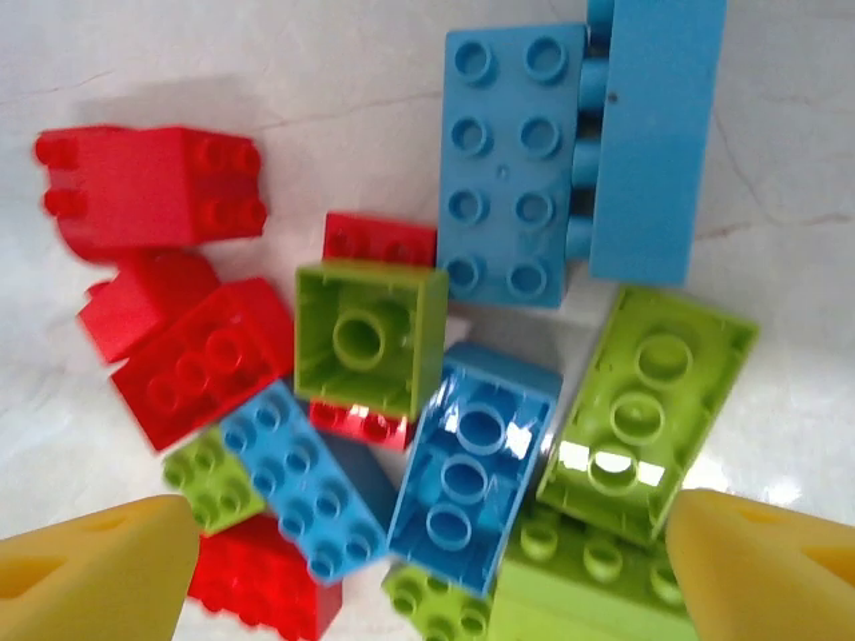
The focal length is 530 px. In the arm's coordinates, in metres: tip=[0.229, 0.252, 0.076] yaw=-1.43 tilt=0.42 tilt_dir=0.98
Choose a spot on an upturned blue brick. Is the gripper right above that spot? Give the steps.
Upturned blue brick: at (474, 468)
Going straight down, the gripper lands at: (485, 425)
Gap right in the image ≈ -0.003 m
Gap up in the image ≈ -0.014 m
Image right, in the arm's axes = (cos(yaw), sin(yaw)) = (cos(-1.43), sin(-1.43)) = (0.140, -0.990)
Image up, in the arm's axes = (-sin(yaw), cos(yaw)) = (0.990, 0.140)
Move = gap right · image right + gap up · image up = -0.003 · (0.140, -0.990) + (-0.014) · (0.990, 0.140) = (-0.014, 0.001) m
Goal = tip + move = (0.229, 0.252) + (-0.014, 0.001) = (0.215, 0.253) m
Length of the move = √((-0.014)² + 0.001²) = 0.014 m
Lined up (within 0.02 m)? 0.014 < 0.02, so yes
